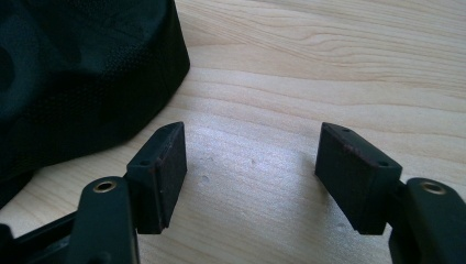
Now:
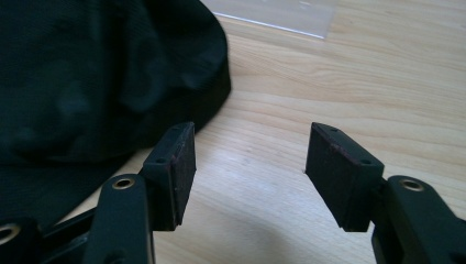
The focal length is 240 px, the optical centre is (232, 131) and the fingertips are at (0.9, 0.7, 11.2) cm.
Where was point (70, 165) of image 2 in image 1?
out of view
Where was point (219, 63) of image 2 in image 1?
[154, 27]
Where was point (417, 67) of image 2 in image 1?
[450, 26]
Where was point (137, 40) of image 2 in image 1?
out of view
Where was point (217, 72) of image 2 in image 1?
[149, 42]
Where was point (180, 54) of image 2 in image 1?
[87, 11]
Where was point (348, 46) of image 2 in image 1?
[355, 0]
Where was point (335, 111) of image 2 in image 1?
[338, 95]
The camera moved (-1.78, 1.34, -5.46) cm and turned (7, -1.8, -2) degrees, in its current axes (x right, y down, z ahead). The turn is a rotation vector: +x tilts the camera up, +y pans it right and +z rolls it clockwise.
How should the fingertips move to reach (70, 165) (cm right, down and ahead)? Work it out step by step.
Same point in image 1: out of view, so can't triangulate
Depth ≈ 14.9 cm
Right of the camera = (x − centre x) × depth ÷ focal length = (70 − 232) × 14.9 ÷ 240 = -10.1 cm
Down from the camera = (y − centre y) × depth ÷ focal length = (165 − 131) × 14.9 ÷ 240 = 2.1 cm
Offset = (right, down, depth) − fingertips = (-10.1, 2.1, 14.9) − (0.9, 0.7, 11.2) = (-11.0, 1.4, 3.7) cm
Between the fingers? no
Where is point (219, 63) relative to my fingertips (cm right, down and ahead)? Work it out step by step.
Same point in image 1: (154, 27)
Lens distortion: small
Without the rotation = (154, 27) rotated by (-7, 1.8, 2) degrees = (168, 59)
Parallax in x = 168 − 219 = -51 px
Pixels from centre = 168 − 232 = -64 px
Depth = (focal length × move right − pixels from centre × move ahead) ÷ parallax = (240 × (-1.78) − (-64) × (-5.46)) ÷ (-51) = (-427.2 − 349.44) ÷ (-51) = -776.64 ÷ (-51) = 15.2 cm
Right of the camera = (x − centre x) × depth ÷ focal length = (219 − 232) × 15.2 ÷ 240 = -0.8 cm
Down from the camera = (y − centre y) × depth ÷ focal length = (63 − 131) × 15.2 ÷ 240 = -4.3 cm
Offset = (right, down, depth) − fingertips = (-0.8, -4.3, 15.2) − (0.9, 0.7, 11.2) = (-1.7, -5.0, 4.0) cm
Between the fingers? no
